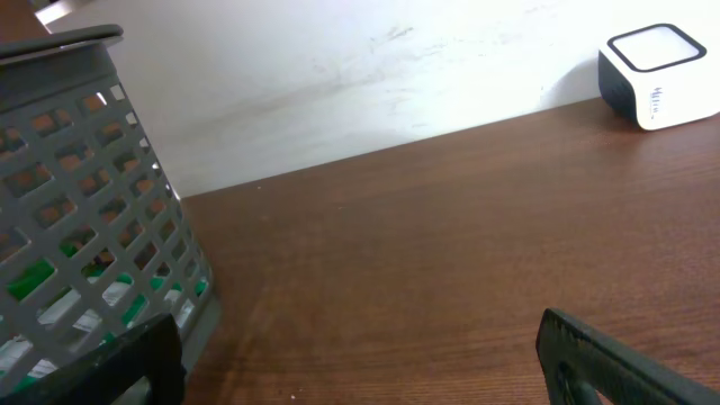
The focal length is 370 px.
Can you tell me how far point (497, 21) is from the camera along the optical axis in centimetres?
50.8

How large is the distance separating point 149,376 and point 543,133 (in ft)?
1.738

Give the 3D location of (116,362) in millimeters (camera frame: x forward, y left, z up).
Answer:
(71, 48, -31)

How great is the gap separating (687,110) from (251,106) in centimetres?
60.4

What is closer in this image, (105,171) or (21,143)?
(21,143)

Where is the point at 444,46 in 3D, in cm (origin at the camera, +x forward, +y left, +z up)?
(53.6, -12.3, 23.1)

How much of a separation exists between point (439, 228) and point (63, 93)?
1.104 ft

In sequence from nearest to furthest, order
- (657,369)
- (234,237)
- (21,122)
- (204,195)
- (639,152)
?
(657,369) → (21,122) → (639,152) → (234,237) → (204,195)

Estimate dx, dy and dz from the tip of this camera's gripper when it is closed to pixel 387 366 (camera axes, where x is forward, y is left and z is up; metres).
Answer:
(0.179, -0.021, -0.089)

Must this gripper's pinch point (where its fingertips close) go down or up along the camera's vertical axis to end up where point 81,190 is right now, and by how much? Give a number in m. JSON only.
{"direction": "up", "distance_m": 0.042}

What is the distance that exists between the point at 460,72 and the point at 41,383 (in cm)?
57.9

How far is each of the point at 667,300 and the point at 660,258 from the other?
43 millimetres

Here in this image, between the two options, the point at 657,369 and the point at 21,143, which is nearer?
the point at 657,369

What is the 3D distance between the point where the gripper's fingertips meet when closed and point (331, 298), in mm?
268

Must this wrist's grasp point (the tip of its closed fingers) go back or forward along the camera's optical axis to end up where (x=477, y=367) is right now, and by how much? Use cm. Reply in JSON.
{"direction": "forward", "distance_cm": 15.6}

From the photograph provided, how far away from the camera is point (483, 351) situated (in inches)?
10.22

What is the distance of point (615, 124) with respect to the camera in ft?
1.508

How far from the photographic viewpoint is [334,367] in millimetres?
288

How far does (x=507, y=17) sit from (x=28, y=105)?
1.750 ft

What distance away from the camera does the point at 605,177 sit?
1.243 feet

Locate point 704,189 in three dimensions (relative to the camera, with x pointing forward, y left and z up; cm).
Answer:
(32.1, -30.5, 1.2)

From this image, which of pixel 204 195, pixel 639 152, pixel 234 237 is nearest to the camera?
pixel 639 152

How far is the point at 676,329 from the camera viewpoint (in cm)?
23.0

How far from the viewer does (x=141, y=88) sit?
2.121 feet

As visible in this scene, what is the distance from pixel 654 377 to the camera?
2.50 inches

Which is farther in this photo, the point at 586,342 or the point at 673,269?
the point at 673,269

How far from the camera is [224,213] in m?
0.618
